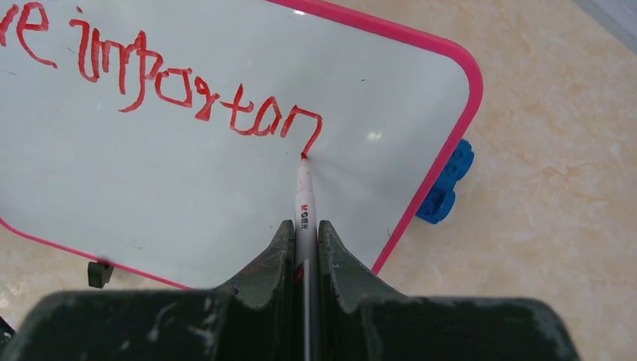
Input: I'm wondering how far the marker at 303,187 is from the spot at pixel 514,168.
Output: roughly 31.0 centimeters
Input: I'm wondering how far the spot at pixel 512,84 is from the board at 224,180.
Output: roughly 34.9 centimeters
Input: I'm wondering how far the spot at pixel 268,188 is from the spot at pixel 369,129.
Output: roughly 7.9 centimeters
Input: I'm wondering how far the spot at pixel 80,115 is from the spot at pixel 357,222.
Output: roughly 19.3 centimeters
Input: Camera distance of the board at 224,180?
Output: roughly 21.7 centimeters
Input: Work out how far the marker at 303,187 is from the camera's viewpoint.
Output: roughly 15.8 centimeters
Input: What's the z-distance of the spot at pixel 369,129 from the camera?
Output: roughly 17.2 centimeters
